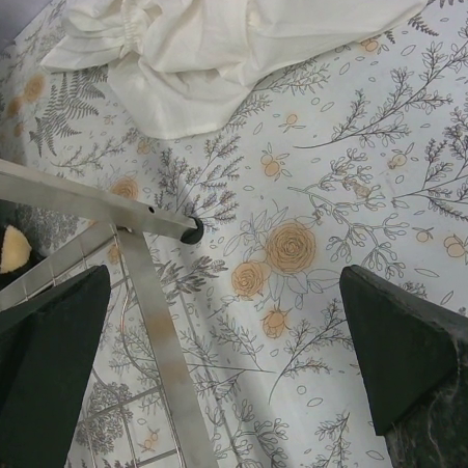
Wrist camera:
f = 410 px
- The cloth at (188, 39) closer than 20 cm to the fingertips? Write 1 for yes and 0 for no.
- 0
